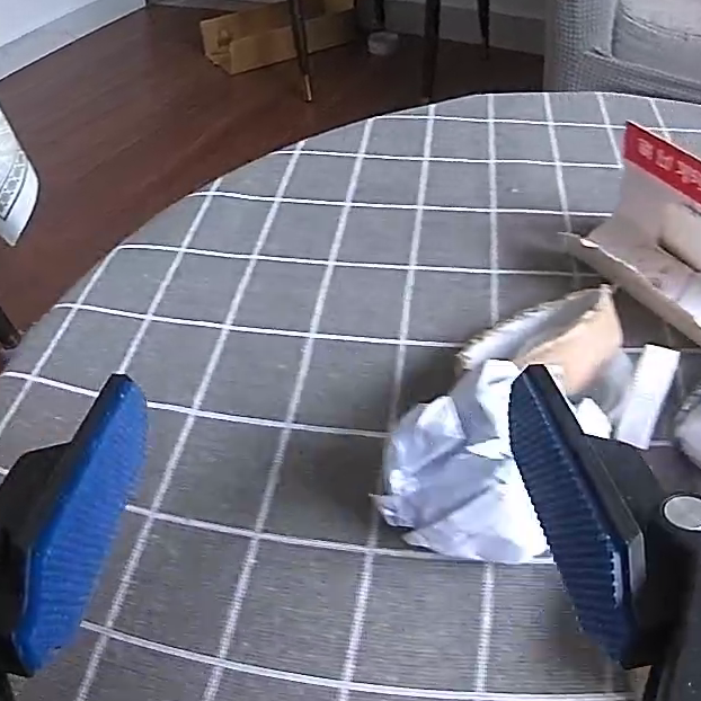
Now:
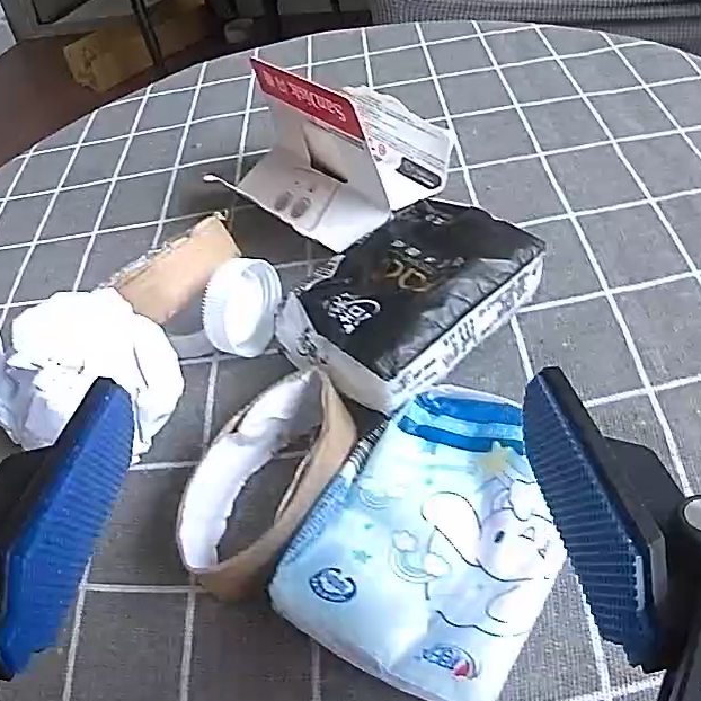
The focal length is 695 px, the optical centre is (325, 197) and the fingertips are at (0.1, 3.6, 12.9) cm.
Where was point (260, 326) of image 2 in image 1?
[661, 419]
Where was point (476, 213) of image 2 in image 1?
out of view
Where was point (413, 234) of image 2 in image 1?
out of view
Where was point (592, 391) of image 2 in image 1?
out of view
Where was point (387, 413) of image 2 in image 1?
out of view
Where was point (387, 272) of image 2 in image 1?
out of view
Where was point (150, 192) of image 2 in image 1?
[469, 233]
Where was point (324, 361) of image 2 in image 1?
out of view
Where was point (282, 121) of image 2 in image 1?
[638, 193]
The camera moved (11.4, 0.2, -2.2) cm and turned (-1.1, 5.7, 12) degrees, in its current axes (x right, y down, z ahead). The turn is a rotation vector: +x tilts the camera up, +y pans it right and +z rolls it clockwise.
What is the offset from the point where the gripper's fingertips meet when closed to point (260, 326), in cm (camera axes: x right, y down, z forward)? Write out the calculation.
Same point in image 1: (661, 419)
Lens distortion: too large to triangulate
Estimated depth ≈ 21.6 cm
Right of the camera = (x - centre x) × depth / focal length = (260 - 325) × 21.6 / 695 = -2.0 cm
Down from the camera = (y - centre y) × depth / focal length = (326 - 197) × 21.6 / 695 = 4.0 cm
Offset = (right, down, depth) - fingertips = (-2.0, 4.0, 21.6) - (0.1, 3.6, 12.9) = (-2.1, 0.4, 8.7) cm
If I closed now, would that point be between the fingertips? no
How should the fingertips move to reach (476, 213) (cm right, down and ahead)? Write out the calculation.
Same point in image 1: out of view, so can't triangulate
Estimated depth ≈ 22.1 cm
Right of the camera = (x - centre x) × depth / focal length = (476 - 325) × 22.1 / 695 = 4.8 cm
Down from the camera = (y - centre y) × depth / focal length = (213 - 197) × 22.1 / 695 = 0.5 cm
Offset = (right, down, depth) - fingertips = (4.8, 0.5, 22.1) - (0.1, 3.6, 12.9) = (4.7, -3.1, 9.2) cm
If I closed now, would that point be between the fingertips? no
